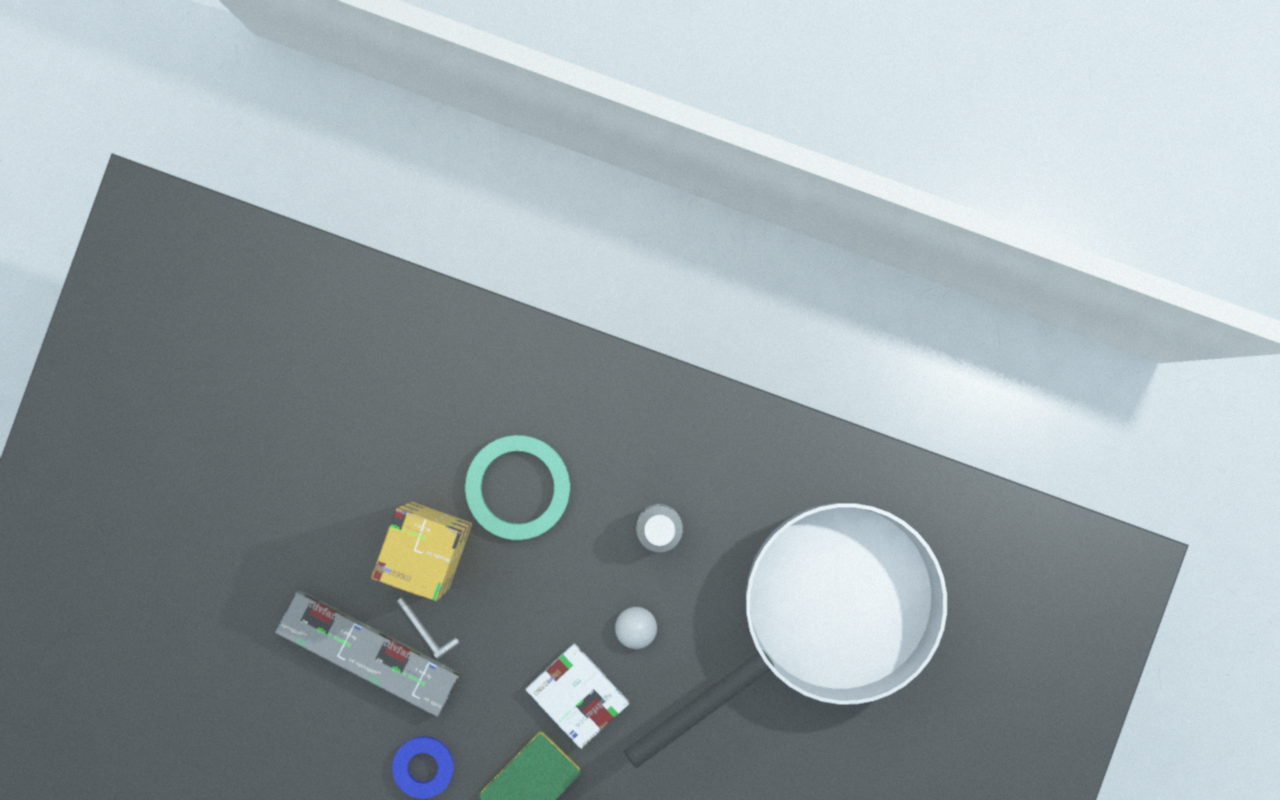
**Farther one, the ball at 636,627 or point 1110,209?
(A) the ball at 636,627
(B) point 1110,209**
B

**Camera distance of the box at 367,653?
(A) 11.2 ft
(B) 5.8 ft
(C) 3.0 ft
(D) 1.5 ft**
A

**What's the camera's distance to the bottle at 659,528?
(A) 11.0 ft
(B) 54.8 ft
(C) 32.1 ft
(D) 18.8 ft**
A

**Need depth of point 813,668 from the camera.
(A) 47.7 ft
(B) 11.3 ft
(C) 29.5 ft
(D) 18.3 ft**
B

